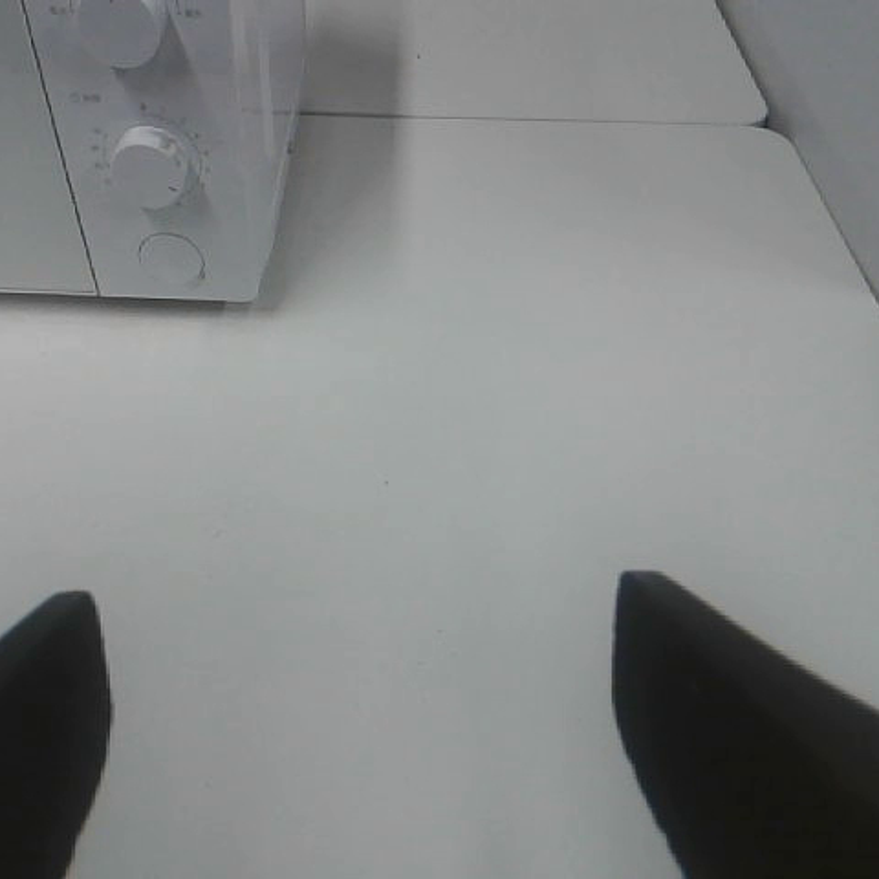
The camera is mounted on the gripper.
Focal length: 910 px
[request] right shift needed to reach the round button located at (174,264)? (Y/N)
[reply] N
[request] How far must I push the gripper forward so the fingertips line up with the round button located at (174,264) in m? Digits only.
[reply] 0.401
